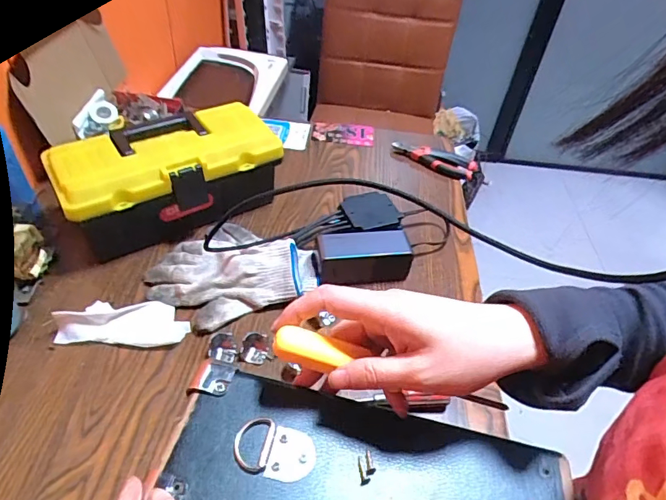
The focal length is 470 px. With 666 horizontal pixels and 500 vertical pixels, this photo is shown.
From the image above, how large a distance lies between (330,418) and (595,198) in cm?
205.3

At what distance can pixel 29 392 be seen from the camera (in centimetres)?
50.0

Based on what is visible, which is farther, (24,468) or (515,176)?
(515,176)

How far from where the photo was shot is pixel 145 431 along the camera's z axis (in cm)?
48.1

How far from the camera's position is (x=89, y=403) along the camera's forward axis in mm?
495

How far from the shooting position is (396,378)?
255 millimetres

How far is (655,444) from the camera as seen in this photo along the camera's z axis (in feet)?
0.640

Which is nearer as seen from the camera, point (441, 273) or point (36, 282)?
point (36, 282)

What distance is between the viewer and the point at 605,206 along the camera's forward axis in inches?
76.38

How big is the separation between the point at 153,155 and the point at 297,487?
0.477 meters

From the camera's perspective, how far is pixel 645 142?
2195 mm

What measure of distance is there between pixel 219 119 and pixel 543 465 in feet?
1.878

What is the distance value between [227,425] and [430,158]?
2.202ft

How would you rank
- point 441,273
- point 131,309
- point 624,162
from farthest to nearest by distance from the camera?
point 624,162, point 441,273, point 131,309

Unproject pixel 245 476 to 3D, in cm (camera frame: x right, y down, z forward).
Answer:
(-4.9, 12.5, 26.0)

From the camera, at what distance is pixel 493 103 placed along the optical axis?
177.3 centimetres

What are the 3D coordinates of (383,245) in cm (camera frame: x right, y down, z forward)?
(6.7, -0.5, 62.5)

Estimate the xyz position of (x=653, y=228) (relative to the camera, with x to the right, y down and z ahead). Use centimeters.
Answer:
(126.9, -8.4, 186.0)

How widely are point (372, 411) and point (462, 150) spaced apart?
1.538m

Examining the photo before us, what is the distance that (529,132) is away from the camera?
6.482 feet

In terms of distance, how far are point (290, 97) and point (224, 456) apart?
4.172ft

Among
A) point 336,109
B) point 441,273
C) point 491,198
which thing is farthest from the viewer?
point 491,198

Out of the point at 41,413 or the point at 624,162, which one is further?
the point at 624,162
